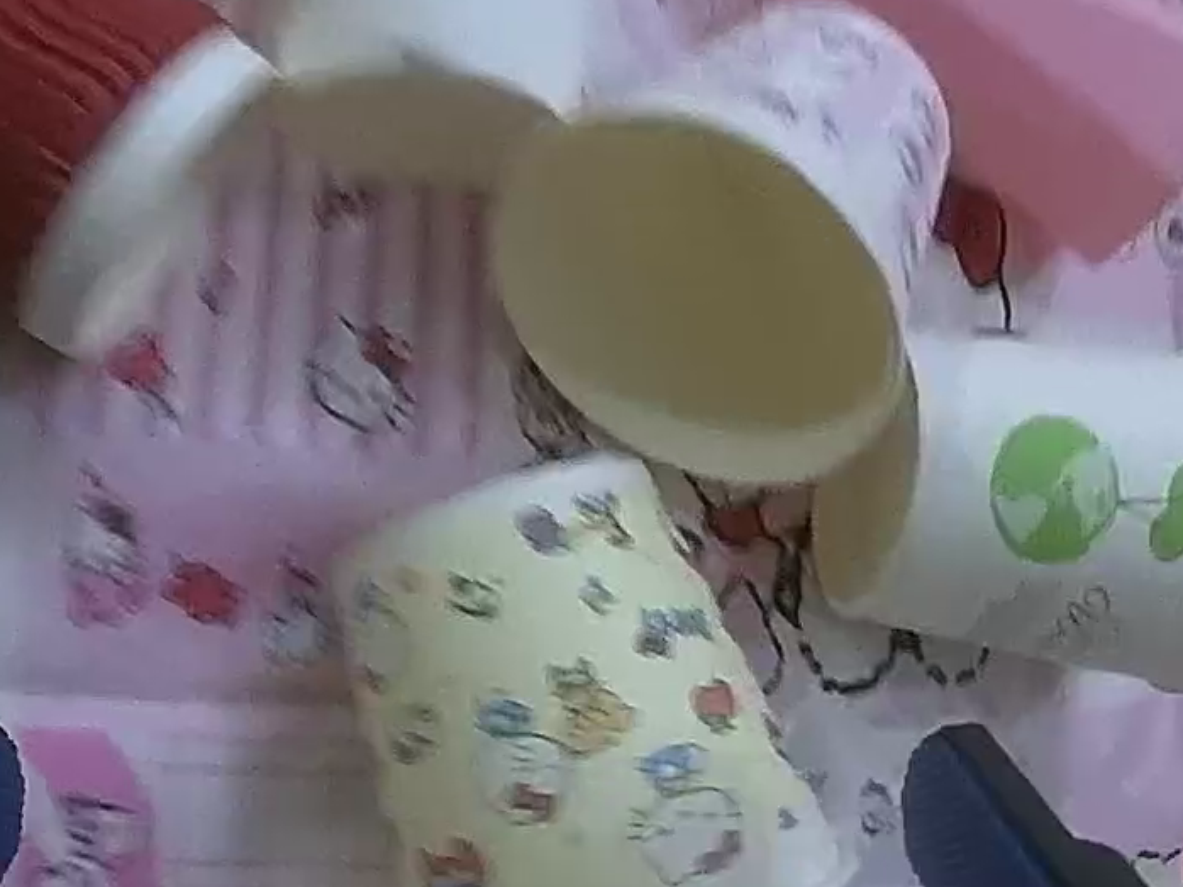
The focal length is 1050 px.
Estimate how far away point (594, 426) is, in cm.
19.6
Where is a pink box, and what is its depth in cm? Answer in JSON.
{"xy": [1005, 72], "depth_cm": 17.9}
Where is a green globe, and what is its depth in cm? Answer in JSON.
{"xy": [1082, 513], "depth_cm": 14.8}
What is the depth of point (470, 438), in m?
0.192
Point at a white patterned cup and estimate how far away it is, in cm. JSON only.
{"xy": [726, 250], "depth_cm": 14.5}
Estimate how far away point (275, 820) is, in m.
0.174
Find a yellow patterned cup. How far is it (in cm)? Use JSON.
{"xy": [582, 758], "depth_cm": 12.6}
